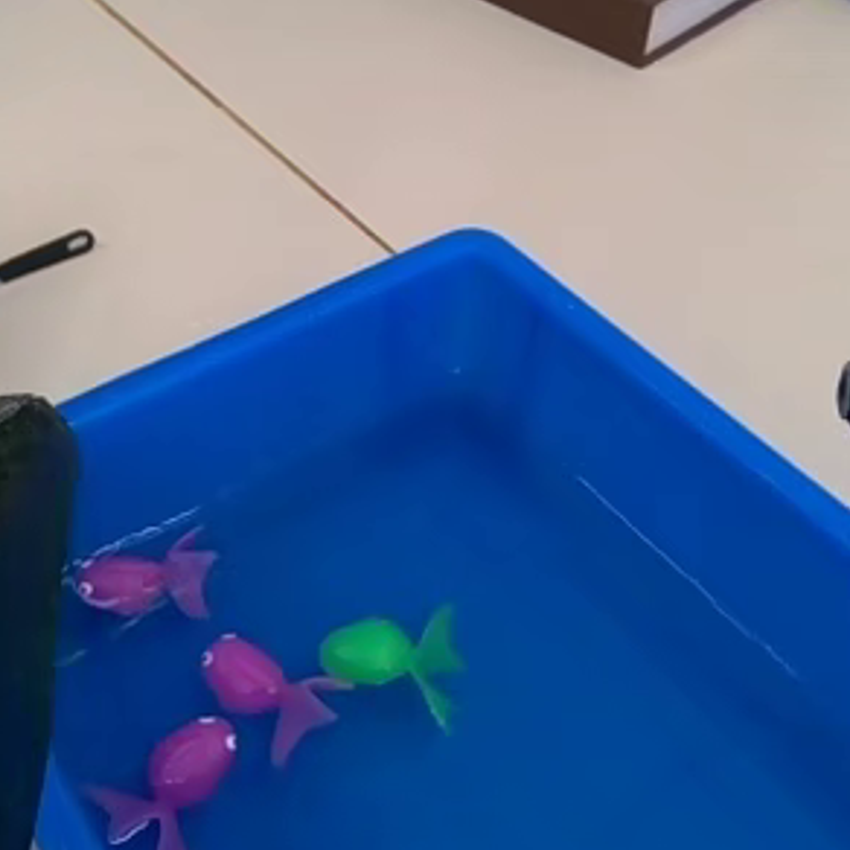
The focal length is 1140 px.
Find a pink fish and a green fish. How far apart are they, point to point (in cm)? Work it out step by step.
Pink fish: pixel (126, 586), depth: about 29.7 cm
Green fish: pixel (371, 653), depth: about 29.4 cm
Offset across the image: about 6.6 cm
Depth offset = 29.7 - 29.4 = 0.3 cm
Total distance = sqrt(offset across the image^2 + depth offset^2) = sqrt(6.6^2 + 0.3^2) = 6.6 cm
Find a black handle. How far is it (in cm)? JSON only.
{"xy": [74, 245], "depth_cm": 44.9}
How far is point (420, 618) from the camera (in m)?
0.314
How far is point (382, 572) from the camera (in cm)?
32.7
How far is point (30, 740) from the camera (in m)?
0.082
